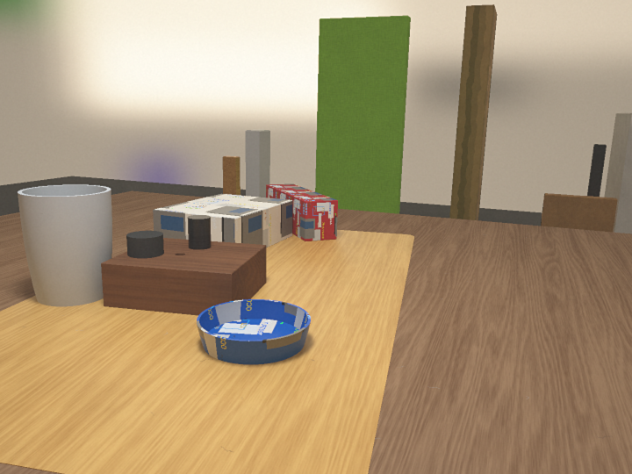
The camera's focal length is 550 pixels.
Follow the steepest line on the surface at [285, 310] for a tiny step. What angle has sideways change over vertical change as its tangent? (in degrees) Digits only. 12
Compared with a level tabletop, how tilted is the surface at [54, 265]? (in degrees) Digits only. 85
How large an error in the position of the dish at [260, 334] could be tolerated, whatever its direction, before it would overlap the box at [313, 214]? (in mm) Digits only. 284
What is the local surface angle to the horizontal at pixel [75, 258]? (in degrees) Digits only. 86
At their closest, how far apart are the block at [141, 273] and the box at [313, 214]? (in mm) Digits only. 182
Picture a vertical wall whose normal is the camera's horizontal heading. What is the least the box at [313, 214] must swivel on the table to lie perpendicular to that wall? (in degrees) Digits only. 23
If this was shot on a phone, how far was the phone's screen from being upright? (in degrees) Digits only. 13
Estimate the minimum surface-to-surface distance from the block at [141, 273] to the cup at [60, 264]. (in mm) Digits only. 7
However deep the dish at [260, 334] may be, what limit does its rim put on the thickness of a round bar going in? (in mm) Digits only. 79
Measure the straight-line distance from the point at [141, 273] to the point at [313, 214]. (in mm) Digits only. 303
